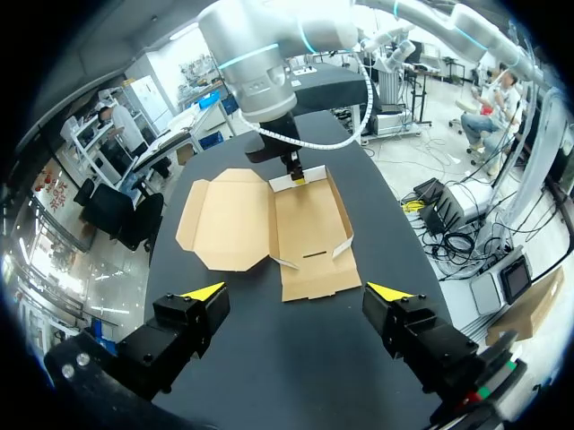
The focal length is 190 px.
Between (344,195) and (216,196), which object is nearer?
(216,196)

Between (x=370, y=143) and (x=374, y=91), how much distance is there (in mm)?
692

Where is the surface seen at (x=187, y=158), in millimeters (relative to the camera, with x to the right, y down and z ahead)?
(-1226, -725, 1818)

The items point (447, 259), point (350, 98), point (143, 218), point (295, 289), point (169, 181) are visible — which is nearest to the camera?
point (295, 289)

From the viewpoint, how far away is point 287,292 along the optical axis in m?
0.324

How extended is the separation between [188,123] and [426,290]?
5.440 ft

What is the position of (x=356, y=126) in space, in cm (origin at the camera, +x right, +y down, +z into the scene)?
(49.2, -76.5, 133.2)

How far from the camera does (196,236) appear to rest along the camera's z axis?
317 mm

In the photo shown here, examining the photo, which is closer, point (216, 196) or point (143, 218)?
point (216, 196)

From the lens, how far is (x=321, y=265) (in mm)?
338

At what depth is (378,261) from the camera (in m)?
0.315

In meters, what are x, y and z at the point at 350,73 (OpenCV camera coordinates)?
(0.424, -1.155, 1.084)

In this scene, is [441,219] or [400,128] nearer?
[441,219]

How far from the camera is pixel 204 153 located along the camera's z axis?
2.463 ft

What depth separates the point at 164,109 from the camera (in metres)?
2.792

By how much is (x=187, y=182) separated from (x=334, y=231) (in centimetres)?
59.6

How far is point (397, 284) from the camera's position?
0.280 m

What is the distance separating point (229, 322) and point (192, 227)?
0.195m

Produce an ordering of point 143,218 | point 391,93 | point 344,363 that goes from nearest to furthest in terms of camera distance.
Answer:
point 344,363
point 143,218
point 391,93

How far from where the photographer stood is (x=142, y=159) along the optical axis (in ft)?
3.856

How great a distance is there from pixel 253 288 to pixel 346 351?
8.16 inches

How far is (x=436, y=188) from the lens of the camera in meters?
1.105

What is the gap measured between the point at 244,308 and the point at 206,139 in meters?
2.347
